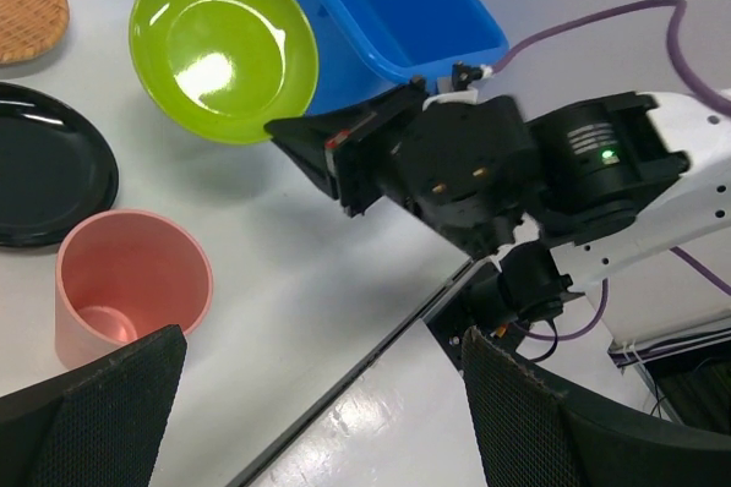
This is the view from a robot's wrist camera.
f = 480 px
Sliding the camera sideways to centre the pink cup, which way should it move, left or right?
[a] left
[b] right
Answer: a
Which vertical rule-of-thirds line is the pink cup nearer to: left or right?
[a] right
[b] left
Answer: b
